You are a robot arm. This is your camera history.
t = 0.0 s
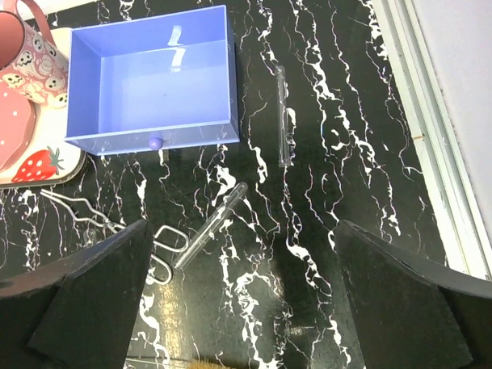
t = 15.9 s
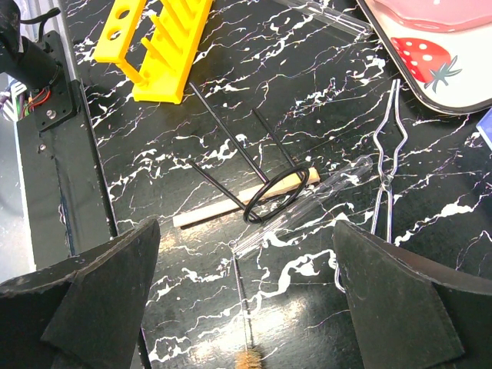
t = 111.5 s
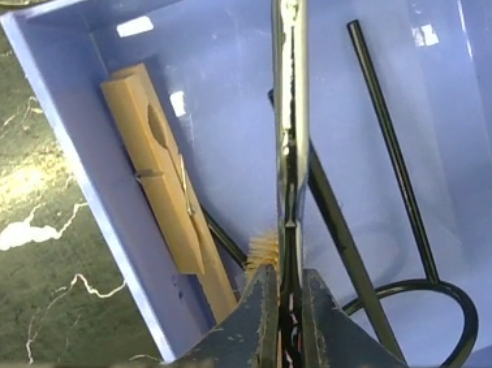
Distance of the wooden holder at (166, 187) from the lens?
213 millimetres

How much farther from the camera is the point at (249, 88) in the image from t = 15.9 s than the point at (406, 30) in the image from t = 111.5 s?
174 millimetres

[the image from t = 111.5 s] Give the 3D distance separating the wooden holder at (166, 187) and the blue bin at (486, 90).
149 millimetres

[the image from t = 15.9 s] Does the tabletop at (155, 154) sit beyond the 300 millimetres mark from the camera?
yes

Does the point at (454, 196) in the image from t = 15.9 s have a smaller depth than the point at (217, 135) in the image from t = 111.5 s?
no

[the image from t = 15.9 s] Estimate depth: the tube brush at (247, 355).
292 millimetres

